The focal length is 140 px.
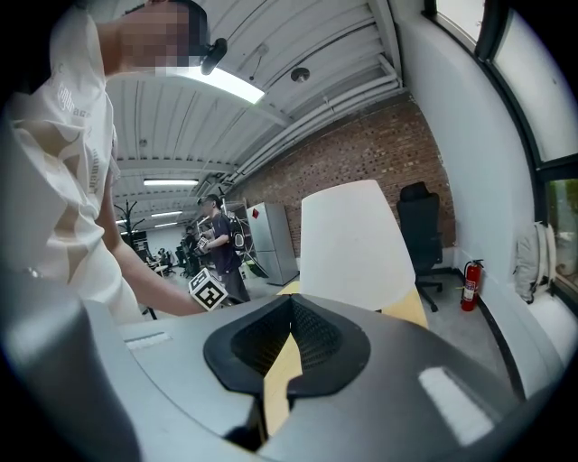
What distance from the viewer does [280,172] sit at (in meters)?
2.664

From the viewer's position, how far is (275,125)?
217.2 cm

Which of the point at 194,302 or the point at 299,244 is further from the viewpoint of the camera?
the point at 299,244

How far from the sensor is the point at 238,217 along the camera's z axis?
371.4 centimetres

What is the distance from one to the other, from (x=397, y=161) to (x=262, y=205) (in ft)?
7.009

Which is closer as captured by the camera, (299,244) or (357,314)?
(357,314)

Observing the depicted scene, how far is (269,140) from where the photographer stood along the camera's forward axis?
2.460 metres

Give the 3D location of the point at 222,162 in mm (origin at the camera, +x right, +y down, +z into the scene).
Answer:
(-1695, -1584, 2973)

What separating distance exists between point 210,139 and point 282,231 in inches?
85.99

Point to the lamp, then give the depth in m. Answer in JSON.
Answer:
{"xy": [351, 243], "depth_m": 0.172}

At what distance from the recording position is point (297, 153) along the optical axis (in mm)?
2354

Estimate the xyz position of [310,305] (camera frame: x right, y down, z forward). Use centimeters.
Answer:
(1.3, 5.4, 8.6)

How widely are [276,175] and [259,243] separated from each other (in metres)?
1.432

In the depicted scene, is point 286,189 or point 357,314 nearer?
point 357,314

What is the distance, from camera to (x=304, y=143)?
87.68 inches

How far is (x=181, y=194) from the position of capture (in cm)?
366.1

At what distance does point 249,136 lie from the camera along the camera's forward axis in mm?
2317

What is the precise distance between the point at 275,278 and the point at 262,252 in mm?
535
